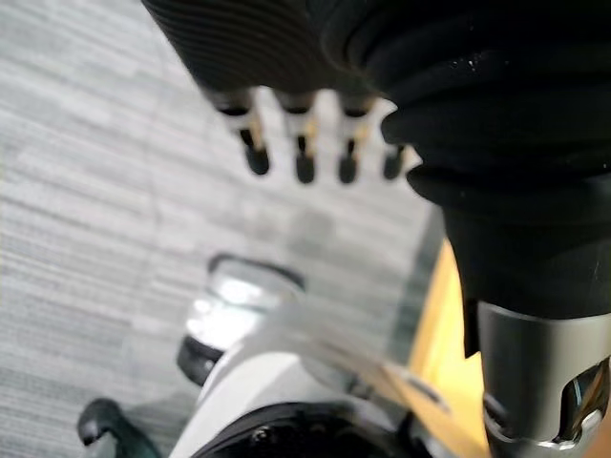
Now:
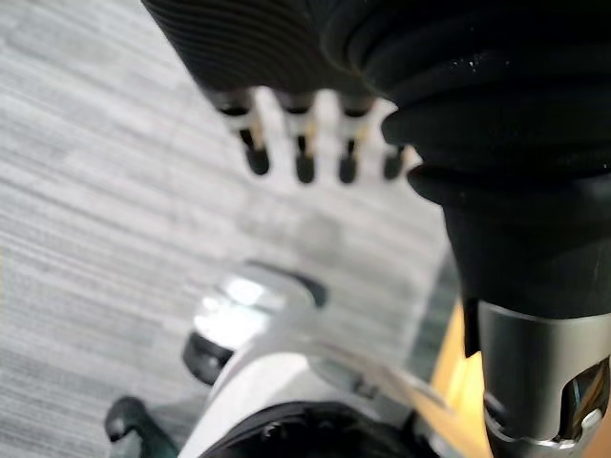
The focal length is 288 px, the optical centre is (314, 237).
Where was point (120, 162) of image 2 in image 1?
[77, 156]
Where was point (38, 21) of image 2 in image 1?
out of view
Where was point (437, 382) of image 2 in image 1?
[414, 361]
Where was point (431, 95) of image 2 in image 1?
on the gripper
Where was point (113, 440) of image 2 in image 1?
[86, 443]
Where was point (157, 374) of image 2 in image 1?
[129, 374]
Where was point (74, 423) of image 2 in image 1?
[46, 429]
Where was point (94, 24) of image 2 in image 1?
[44, 13]
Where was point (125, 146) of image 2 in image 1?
[81, 139]
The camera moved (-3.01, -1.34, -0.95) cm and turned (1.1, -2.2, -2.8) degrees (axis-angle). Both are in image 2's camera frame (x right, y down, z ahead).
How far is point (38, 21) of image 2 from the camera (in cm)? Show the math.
Same point in image 1: out of view, so can't triangulate
Estimated depth ≈ 49.2 cm
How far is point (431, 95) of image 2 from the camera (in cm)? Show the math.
Same point in image 1: it moves with the camera, so can't triangulate
Estimated depth ≈ 6.1 cm
